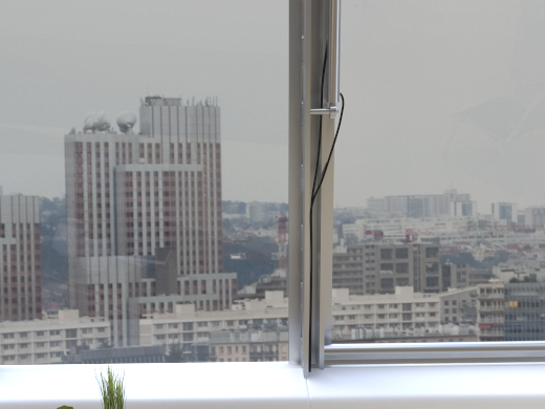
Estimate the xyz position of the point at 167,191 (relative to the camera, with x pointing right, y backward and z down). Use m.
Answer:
(-0.52, -4.62, -0.07)

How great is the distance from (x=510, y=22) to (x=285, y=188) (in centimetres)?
128

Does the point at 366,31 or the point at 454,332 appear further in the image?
the point at 454,332

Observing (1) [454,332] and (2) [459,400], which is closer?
(2) [459,400]

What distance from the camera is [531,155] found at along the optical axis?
466 cm

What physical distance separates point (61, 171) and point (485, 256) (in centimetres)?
216

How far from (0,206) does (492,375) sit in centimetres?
257

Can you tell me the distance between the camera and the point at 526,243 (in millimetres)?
4758

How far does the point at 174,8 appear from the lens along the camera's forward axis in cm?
442

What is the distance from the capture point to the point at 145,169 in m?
4.59

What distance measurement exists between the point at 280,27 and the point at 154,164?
0.88m

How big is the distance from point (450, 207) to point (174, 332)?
1.53 m

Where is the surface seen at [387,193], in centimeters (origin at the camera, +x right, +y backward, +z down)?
(56, -467, -5)

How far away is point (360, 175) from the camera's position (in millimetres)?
4643

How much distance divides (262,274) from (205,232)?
362mm

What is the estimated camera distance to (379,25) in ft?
14.7

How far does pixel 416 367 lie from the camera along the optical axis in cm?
466

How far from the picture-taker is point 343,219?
4689 millimetres

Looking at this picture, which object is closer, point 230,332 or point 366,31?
point 366,31

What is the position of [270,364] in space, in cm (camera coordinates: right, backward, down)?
(-1, -482, 83)

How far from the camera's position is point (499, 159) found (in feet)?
15.3
